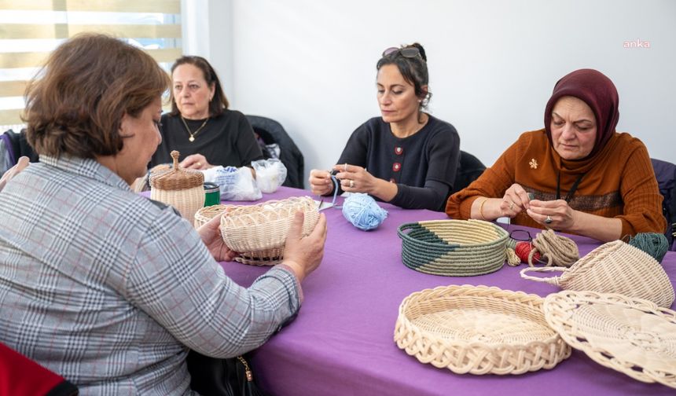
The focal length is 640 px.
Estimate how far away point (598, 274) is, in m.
1.471
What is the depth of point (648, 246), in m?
1.745
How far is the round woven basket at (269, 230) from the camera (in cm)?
166.7
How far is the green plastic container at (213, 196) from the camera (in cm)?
222.9
